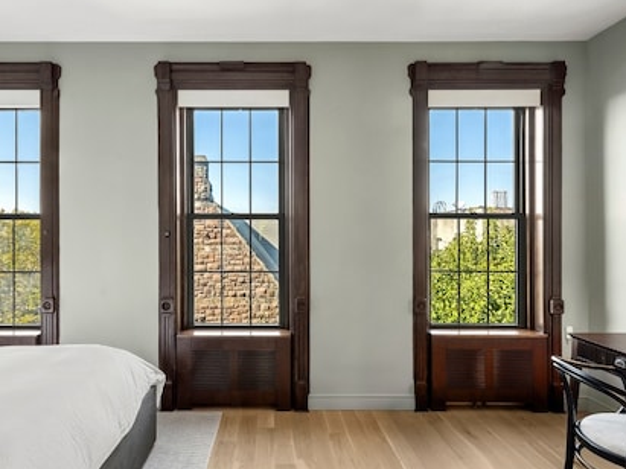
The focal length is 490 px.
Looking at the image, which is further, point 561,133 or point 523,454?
point 561,133

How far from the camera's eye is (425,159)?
12.9ft

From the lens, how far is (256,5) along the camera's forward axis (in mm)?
3225

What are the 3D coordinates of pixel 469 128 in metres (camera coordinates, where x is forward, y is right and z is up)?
(4.13, 1.28, 0.87)

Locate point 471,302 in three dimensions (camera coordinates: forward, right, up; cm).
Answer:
(414, 129, -56)

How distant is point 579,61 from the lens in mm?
4034

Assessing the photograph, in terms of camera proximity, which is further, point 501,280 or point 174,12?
point 501,280

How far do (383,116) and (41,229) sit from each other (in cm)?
282

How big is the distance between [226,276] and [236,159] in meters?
0.97

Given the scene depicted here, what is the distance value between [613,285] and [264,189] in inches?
107

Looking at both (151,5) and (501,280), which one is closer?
(151,5)

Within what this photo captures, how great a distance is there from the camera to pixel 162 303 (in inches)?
149

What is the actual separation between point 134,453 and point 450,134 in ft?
10.7

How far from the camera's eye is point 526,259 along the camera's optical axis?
13.6ft

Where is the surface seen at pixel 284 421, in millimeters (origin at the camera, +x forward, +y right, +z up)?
(3599, -220, -1371)

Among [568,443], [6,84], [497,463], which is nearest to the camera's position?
[568,443]

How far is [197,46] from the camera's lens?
12.5 feet

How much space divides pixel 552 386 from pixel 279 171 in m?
2.73

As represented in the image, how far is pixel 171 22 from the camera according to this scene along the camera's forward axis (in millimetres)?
3428

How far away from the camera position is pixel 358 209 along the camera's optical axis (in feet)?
12.8

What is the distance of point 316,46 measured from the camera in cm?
387

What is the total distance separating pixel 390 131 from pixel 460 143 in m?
0.64

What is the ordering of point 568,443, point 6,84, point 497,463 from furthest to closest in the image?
point 6,84, point 497,463, point 568,443
